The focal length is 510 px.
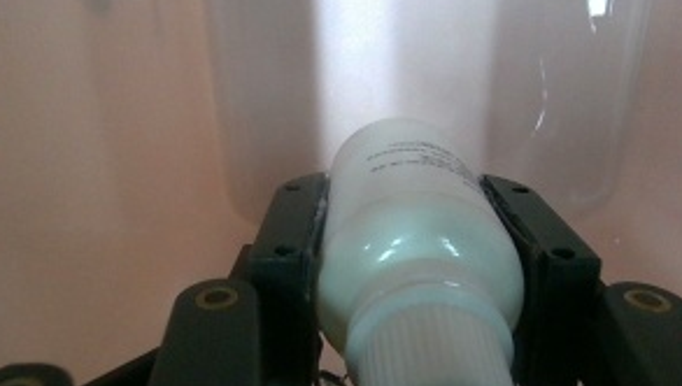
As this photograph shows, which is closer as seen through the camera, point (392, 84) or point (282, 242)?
point (282, 242)

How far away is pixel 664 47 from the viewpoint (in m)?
0.160

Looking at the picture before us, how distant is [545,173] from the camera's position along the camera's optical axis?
0.181 m

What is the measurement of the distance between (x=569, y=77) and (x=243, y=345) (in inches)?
5.88

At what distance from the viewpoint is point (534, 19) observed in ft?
0.530

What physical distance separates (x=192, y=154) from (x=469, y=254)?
0.126 meters

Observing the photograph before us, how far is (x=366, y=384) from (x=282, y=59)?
0.129 metres

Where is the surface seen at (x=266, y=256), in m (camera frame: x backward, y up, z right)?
(-0.077, -0.010, -0.011)

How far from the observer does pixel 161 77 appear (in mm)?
165

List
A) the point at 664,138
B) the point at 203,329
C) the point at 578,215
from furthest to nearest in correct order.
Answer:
the point at 578,215 > the point at 664,138 > the point at 203,329

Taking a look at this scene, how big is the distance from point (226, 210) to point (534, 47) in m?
0.122

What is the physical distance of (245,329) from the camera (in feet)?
0.215

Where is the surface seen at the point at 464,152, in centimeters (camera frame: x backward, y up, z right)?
(-17.9, 1.4, 4.4)

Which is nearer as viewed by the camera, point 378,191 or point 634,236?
point 378,191

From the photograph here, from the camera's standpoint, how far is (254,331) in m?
0.065

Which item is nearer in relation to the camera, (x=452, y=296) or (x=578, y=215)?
(x=452, y=296)

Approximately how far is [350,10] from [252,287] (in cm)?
11.5

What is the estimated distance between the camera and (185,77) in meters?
0.168

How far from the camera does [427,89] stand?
171 mm

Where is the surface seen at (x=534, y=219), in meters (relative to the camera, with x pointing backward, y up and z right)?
(-0.086, -0.005, 0.033)

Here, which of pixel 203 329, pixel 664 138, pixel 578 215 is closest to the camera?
pixel 203 329

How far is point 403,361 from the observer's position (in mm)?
61
